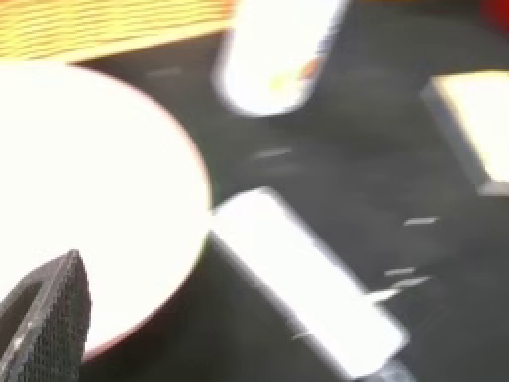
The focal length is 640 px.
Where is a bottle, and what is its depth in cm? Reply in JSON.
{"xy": [292, 2], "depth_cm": 35.0}
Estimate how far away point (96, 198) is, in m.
0.346
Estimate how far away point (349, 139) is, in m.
0.433
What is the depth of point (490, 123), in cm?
45.3
